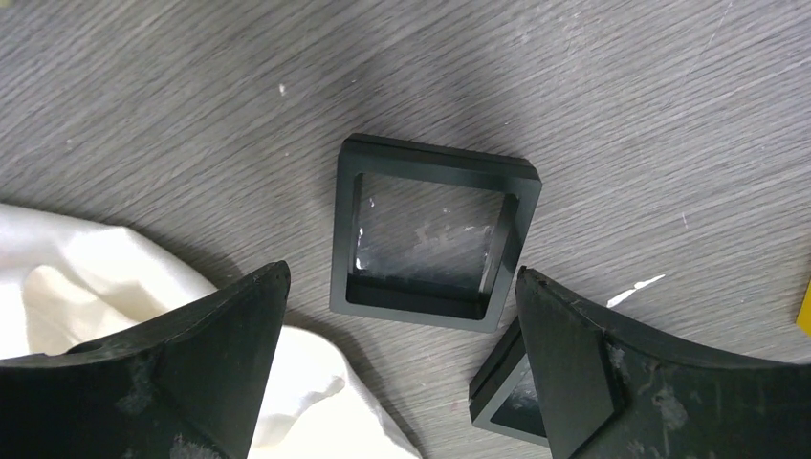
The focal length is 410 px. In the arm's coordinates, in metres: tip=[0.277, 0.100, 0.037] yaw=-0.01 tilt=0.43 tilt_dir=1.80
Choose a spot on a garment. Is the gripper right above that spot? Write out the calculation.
Garment: pixel (91, 279)
Going straight down, the gripper lands at: (408, 240)
Gap right in the picture: about -0.134 m
Gap up in the picture: about -0.016 m
Picture right, in the arm's axes = (cos(yaw), sin(yaw)) = (cos(-0.01), sin(-0.01)) = (1.000, -0.010)
Picture up, in the arm's axes = (-sin(yaw), cos(yaw)) = (0.010, 1.000)
Move = gap right * picture right + gap up * picture up = -0.134 * (1.000, -0.010) + (-0.016) * (0.010, 1.000) = (-0.134, -0.015) m
New position = tip + move = (0.277, 0.100) + (-0.134, -0.015) = (0.143, 0.085) m
Length of the move = sqrt((-0.134)^2 + (-0.015)^2) = 0.135 m
Lined up (within 0.02 m)? 0.135 >= 0.02, so no
